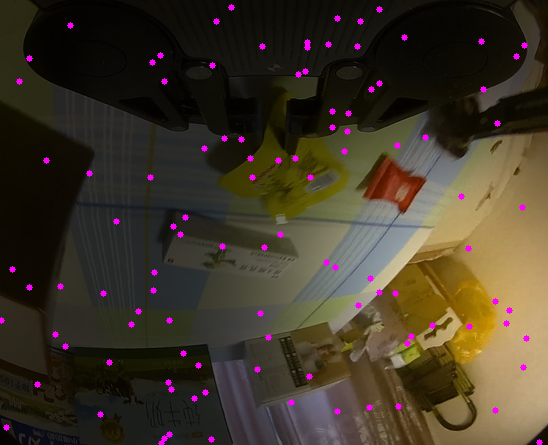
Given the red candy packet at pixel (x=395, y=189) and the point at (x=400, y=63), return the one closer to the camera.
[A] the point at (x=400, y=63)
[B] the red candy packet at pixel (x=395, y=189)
[A]
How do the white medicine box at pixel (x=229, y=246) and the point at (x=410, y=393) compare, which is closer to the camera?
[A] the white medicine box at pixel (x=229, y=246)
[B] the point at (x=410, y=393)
[A]
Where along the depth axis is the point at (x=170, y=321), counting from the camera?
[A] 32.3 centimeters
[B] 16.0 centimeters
[A]
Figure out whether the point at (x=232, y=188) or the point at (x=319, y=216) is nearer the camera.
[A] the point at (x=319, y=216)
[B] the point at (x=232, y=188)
[B]
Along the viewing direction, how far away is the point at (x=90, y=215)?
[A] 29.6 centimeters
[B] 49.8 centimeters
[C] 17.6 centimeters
[C]
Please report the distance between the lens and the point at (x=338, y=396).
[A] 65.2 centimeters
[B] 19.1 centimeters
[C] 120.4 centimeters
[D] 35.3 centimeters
[C]
